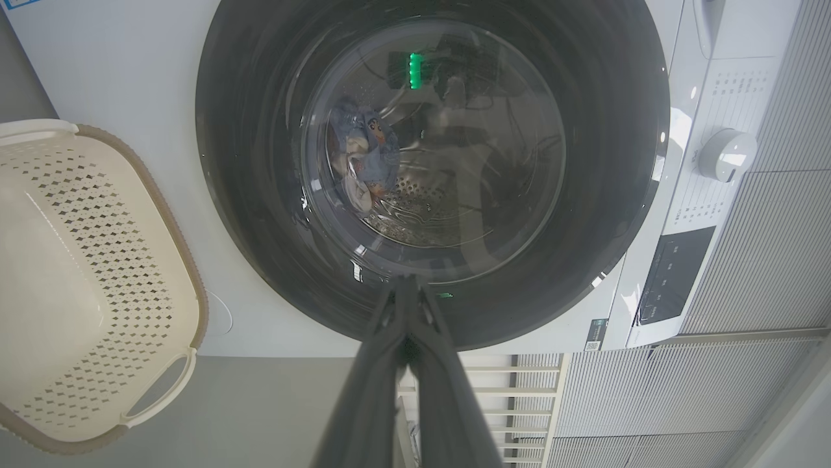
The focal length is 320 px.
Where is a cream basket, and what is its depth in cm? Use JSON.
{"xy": [105, 309], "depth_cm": 42.0}
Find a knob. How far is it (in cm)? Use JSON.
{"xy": [728, 151], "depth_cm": 33.3}
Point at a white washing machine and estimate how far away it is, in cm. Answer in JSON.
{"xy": [567, 251], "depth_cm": 37.1}
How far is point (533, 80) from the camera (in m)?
0.320
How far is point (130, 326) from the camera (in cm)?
42.3
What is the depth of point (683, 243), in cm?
40.5
